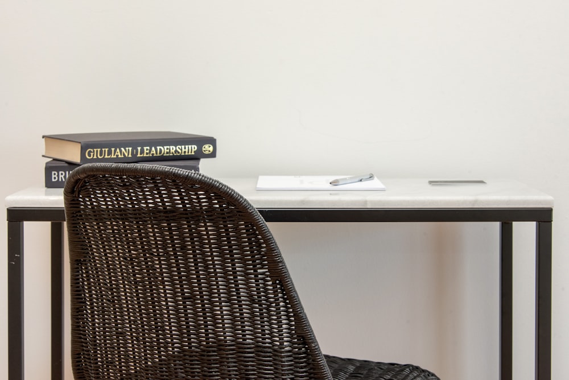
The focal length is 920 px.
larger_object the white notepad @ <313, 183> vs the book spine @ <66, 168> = book spine
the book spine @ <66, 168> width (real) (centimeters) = 4
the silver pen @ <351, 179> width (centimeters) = 1
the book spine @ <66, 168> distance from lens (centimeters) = 154
